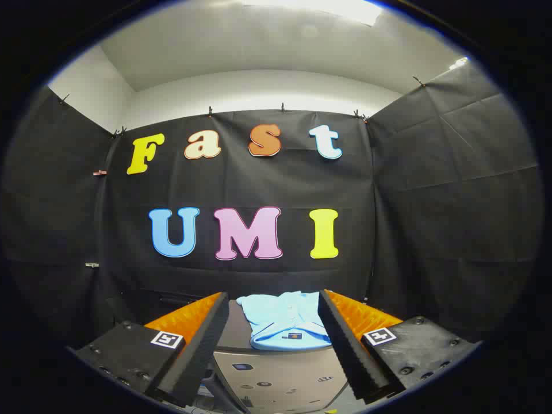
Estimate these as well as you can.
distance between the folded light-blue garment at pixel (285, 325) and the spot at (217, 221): 73.9 cm
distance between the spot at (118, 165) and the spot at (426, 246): 198.1 cm
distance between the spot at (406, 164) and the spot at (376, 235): 52.6 cm
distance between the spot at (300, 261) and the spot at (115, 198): 127.6 cm
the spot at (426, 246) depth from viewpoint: 68.7 cm
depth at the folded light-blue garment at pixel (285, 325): 35.3 cm
